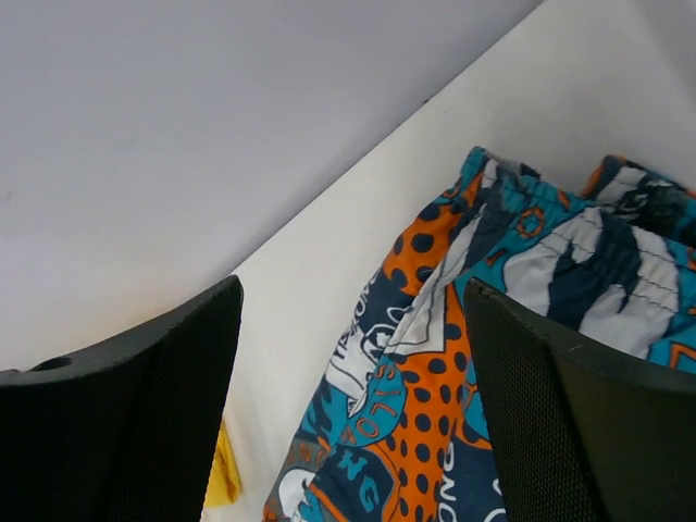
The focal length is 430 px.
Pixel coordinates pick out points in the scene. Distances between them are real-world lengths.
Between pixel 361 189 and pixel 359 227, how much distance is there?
0.035 metres

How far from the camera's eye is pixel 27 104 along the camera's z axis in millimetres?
163

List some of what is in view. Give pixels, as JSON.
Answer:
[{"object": "printed shorts", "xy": [457, 413]}]

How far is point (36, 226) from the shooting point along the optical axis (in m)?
0.233

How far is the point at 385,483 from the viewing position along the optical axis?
0.303m

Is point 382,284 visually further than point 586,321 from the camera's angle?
Yes

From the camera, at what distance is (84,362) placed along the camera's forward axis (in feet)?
0.262

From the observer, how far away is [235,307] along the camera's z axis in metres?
0.145

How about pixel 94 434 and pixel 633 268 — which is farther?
pixel 633 268

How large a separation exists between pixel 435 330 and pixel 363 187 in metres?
0.130

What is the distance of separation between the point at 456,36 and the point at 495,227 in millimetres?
108

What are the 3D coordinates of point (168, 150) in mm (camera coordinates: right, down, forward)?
(-97, -51, 220)

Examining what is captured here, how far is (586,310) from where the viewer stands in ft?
0.577

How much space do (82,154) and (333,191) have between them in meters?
0.181

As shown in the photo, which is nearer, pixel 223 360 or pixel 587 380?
pixel 587 380

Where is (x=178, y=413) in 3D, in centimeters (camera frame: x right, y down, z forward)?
(-4.2, 3.9, 9.9)

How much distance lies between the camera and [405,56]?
227mm

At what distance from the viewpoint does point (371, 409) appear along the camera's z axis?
0.302 meters
